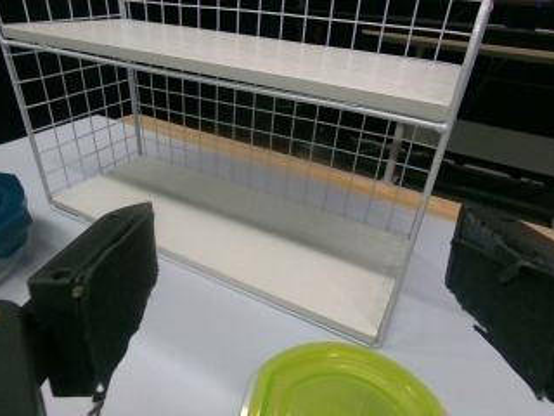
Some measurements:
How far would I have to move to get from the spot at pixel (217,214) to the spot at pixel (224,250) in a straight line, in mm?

68

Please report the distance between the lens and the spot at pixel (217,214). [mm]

435

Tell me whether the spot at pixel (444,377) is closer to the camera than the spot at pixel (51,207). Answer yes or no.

yes

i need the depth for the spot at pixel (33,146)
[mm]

412

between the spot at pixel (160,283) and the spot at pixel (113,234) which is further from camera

spot at pixel (160,283)

